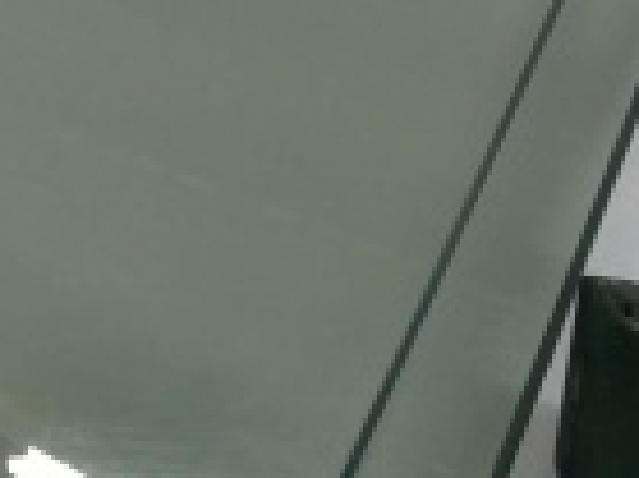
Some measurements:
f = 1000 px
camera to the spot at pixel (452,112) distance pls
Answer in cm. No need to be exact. It's about 14 cm away.
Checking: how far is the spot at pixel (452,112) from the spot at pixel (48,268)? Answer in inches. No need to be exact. Looks like 2 in.
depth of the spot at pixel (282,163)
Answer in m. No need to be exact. It's about 0.13 m away.
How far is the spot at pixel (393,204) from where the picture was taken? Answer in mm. Depth: 131 mm.
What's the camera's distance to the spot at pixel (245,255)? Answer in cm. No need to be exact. Around 13 cm.
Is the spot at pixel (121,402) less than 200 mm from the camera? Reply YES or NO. YES.
